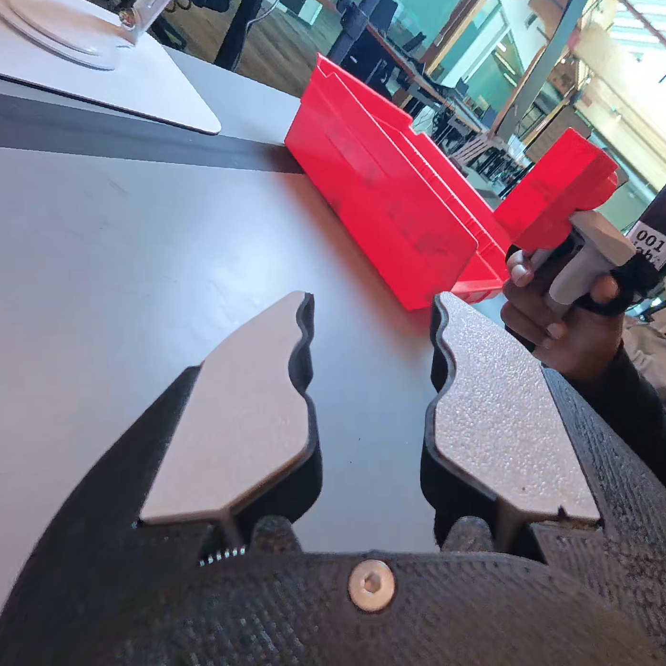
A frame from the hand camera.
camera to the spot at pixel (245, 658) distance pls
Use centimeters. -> The depth is 4.6 centimeters.
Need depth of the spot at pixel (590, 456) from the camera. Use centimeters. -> Roughly 6.7 centimeters.
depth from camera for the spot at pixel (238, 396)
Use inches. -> The spot at pixel (238, 396) sits about 3.4 inches away.
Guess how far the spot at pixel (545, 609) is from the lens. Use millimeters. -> Close to 46 millimeters.
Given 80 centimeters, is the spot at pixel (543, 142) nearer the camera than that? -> No
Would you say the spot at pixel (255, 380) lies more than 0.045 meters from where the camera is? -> Yes
